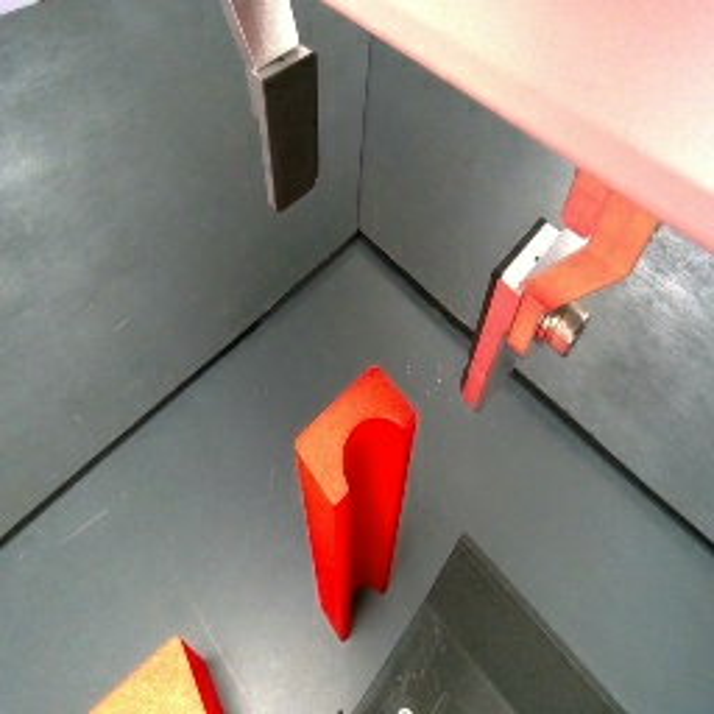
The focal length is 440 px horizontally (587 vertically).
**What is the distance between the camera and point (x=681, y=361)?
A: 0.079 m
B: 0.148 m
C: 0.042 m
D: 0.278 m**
D

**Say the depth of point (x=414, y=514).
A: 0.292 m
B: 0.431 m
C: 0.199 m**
A

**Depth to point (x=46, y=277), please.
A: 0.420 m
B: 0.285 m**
B

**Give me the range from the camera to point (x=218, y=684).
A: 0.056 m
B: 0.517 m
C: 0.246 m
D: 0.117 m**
C

